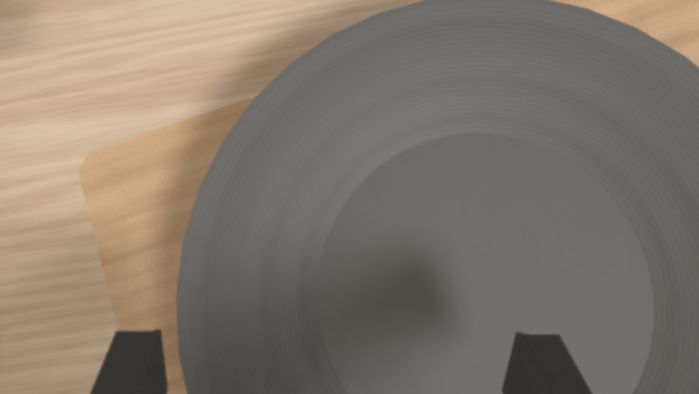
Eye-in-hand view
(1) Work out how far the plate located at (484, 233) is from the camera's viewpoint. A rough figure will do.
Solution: 173 millimeters
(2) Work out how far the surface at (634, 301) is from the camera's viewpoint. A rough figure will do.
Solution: 171 millimeters
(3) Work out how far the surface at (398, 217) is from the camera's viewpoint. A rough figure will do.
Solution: 173 millimeters
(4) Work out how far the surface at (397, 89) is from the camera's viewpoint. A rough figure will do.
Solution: 171 millimeters
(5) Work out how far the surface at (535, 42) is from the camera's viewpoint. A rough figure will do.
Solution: 168 millimeters
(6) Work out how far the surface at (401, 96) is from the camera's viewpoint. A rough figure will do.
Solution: 172 millimeters
